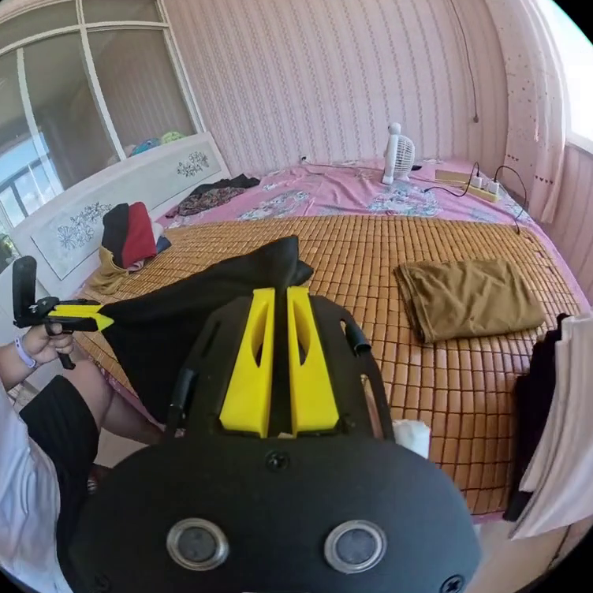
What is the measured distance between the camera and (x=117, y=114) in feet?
3.508

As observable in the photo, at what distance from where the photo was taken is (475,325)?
36.3cm

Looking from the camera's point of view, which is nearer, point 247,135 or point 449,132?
point 449,132

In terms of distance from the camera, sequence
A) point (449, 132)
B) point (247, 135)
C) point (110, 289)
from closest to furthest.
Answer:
point (110, 289) < point (449, 132) < point (247, 135)

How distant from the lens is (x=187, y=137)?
1597 mm

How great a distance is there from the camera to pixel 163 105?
140.9cm

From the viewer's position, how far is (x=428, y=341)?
0.370m

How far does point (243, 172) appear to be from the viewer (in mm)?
2055

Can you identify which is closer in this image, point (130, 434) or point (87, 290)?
point (130, 434)

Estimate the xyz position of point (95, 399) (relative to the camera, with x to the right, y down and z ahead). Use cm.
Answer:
(-53.3, 28.8, 40.2)

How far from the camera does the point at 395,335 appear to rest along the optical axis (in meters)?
0.424

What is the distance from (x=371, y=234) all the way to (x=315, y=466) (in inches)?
30.30

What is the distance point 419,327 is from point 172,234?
1.327 meters

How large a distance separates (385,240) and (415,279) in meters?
0.223

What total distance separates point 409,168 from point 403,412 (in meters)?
1.199

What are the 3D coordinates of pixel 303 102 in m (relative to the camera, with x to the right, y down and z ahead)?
(0.097, -1.633, 1.435)

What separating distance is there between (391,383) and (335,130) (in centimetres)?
196.3

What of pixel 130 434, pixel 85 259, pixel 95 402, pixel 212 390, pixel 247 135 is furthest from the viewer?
pixel 247 135

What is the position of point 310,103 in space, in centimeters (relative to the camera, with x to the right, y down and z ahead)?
(15.0, -161.0, 143.3)

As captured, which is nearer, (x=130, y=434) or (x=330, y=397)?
(x=330, y=397)

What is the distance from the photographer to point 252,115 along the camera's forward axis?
1.622 metres

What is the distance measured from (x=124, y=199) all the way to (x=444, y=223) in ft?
6.329

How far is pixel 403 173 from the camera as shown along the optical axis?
103.7cm
